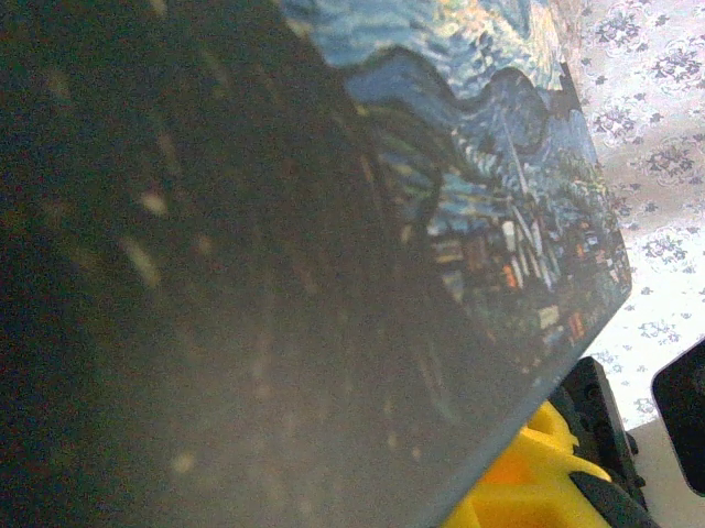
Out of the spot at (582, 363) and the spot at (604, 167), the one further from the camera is the spot at (604, 167).
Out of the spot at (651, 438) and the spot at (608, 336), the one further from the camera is the spot at (608, 336).
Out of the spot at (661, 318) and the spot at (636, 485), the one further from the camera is the spot at (661, 318).
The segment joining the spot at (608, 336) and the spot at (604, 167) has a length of 9.7 inches.
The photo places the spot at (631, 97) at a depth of 22.3 inches.
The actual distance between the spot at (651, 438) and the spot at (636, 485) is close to 0.7 inches.
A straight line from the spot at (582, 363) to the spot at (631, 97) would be 21.3 inches long.
